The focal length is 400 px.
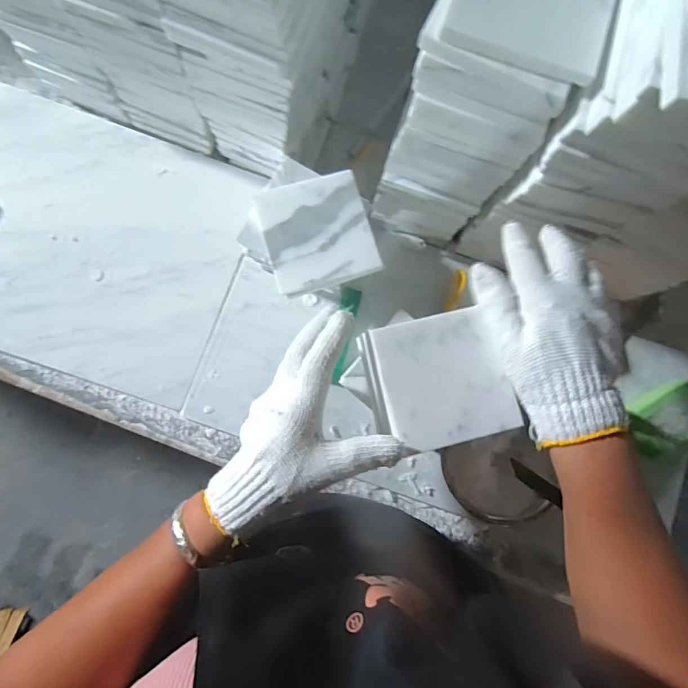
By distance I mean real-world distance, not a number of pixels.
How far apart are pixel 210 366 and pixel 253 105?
11.07 inches

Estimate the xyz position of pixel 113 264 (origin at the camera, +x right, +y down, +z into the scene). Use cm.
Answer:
(-27.8, -9.5, 48.8)

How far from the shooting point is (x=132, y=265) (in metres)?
0.490

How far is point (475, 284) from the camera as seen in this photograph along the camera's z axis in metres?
0.323

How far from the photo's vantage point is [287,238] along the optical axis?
0.383 metres

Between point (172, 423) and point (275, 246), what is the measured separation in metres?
0.253

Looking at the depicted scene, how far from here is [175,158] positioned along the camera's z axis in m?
0.500

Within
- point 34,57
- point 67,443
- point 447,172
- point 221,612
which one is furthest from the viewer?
point 67,443

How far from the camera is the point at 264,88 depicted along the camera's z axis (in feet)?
1.173

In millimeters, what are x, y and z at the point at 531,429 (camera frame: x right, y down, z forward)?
(137, 63, 295)

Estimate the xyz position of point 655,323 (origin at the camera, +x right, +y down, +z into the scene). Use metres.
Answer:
(0.417, -0.028, 0.543)

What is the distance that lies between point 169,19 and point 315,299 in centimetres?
28.8

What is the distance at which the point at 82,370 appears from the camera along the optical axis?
475 millimetres

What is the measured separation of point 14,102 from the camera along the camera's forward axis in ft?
1.575

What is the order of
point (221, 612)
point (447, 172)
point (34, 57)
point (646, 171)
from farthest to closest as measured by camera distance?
point (34, 57) → point (447, 172) → point (646, 171) → point (221, 612)

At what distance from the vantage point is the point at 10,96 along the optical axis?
18.94 inches

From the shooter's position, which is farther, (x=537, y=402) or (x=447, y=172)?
(x=447, y=172)

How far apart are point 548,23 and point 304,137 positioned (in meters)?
0.276

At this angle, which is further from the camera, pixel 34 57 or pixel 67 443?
pixel 67 443

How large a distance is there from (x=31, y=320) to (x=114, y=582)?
339mm

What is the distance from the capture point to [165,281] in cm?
49.2

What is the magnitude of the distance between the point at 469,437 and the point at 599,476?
0.086 meters

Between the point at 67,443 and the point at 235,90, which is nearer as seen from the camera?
the point at 235,90
